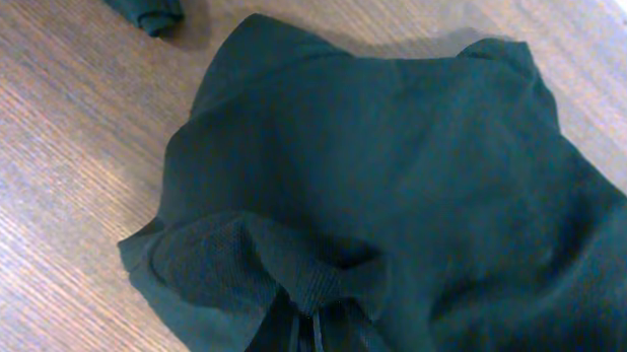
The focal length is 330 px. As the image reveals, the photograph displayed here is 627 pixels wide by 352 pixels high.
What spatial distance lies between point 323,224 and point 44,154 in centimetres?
15.2

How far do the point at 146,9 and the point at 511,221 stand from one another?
10.46 inches

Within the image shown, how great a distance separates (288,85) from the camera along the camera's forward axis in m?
0.201

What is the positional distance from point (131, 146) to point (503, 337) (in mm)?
256

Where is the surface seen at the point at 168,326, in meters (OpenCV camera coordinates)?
(-0.071, 0.074, 0.160)

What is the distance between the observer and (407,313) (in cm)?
20.0

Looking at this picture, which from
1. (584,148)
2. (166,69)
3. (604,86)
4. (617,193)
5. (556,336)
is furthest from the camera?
(604,86)

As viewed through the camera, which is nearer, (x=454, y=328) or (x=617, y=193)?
(x=454, y=328)

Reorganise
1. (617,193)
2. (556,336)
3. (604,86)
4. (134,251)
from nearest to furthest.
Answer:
(134,251)
(556,336)
(617,193)
(604,86)

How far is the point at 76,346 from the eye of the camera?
152mm

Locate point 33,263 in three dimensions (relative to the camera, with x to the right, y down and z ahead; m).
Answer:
(-0.133, 0.042, 0.153)

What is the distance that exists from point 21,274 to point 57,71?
10.4 cm

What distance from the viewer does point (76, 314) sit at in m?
0.154

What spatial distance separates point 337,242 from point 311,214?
0.077 ft

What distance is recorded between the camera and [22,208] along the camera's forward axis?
0.156m

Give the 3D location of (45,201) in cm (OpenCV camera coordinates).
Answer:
(-13.3, 1.3, 16.0)

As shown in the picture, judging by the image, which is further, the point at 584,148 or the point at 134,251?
the point at 584,148

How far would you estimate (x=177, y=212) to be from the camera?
170 millimetres

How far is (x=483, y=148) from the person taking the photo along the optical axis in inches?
9.36

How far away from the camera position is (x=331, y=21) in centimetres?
23.1

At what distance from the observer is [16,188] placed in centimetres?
15.7

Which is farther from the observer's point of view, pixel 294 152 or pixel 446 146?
pixel 446 146

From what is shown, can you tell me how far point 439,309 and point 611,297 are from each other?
0.422ft
